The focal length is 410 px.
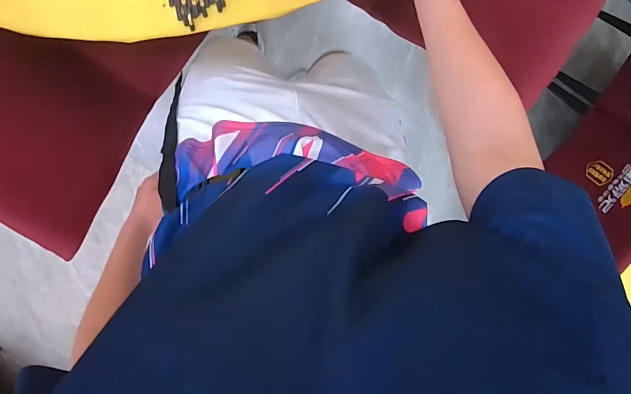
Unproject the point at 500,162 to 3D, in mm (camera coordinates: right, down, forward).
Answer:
(162, -26, 332)

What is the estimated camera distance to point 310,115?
1.838 ft

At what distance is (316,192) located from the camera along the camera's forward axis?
38.5 centimetres

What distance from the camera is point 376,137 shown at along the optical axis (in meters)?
0.60

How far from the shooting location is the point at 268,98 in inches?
22.19

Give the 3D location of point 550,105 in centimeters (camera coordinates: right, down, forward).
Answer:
(111.1, -38.4, 166.0)

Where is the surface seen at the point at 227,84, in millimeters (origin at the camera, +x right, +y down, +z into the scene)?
(-133, -168, 588)

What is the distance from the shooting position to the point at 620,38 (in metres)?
1.56

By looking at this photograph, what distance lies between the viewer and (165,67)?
32.42 inches

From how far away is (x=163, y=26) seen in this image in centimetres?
56.1

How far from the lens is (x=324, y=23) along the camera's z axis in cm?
134.5

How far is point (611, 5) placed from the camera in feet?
4.17
